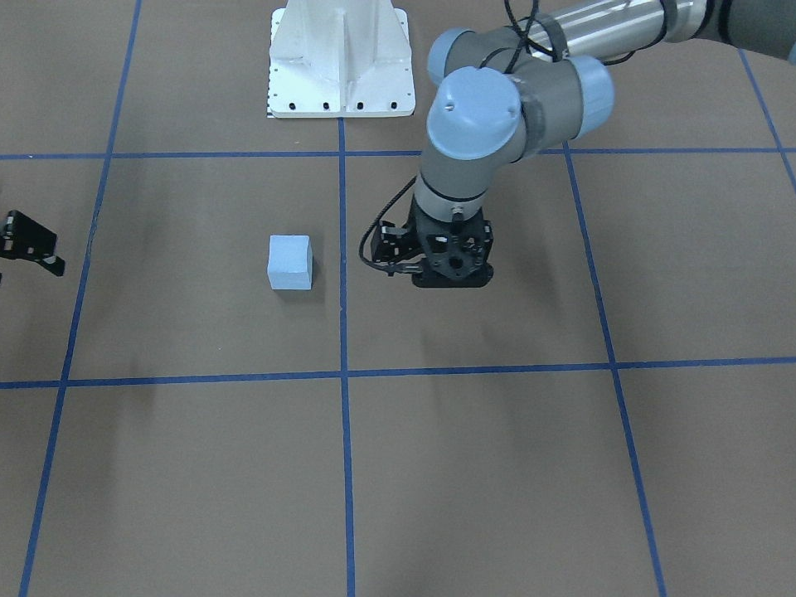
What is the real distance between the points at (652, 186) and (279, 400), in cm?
73.6
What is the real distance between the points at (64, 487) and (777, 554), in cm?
94.5
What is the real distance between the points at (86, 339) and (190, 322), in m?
0.151
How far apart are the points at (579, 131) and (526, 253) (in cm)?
38.4
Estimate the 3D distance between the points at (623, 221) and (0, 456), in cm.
99.9
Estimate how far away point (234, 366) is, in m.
0.835
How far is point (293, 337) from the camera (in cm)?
85.1
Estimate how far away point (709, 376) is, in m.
0.857
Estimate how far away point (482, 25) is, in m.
1.139
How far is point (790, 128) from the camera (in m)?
1.073
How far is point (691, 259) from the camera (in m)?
0.944
